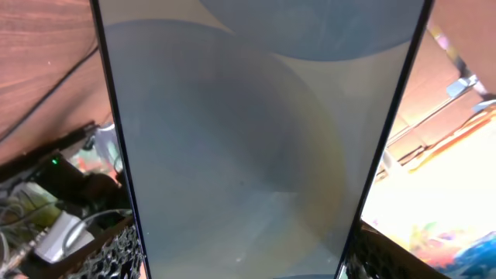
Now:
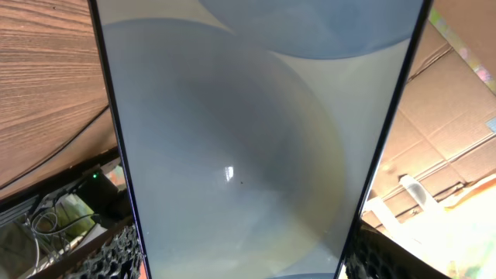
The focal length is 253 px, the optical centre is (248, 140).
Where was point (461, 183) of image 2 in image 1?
[422, 147]
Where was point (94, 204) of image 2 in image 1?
[56, 191]
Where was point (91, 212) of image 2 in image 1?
[55, 199]
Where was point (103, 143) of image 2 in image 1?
[60, 126]
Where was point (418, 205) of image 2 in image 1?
[384, 170]
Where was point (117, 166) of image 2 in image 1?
[80, 150]
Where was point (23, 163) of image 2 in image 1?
out of view
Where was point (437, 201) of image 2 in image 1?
[401, 164]
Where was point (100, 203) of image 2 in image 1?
[63, 189]
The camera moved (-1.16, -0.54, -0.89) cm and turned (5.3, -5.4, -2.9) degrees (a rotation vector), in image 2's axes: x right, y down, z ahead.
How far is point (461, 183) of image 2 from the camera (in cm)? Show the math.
Same point in image 1: (422, 147)
Lens distortion: small
Corrected for the turn = (422, 147) rotated by (-5.3, 5.4, 2.9) degrees = (460, 182)
Parallax in x = 460 - 461 = -1 px, too small to triangulate
Estimated depth ≈ 83.0 cm
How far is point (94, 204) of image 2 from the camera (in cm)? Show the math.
Same point in image 1: (56, 191)
Lens distortion: small
Corrected for the turn = (56, 191) rotated by (-5.3, 5.4, 2.9) degrees = (85, 203)
Parallax in x = 85 - 94 = -9 px, too small to triangulate
Estimated depth ≈ 49.3 cm
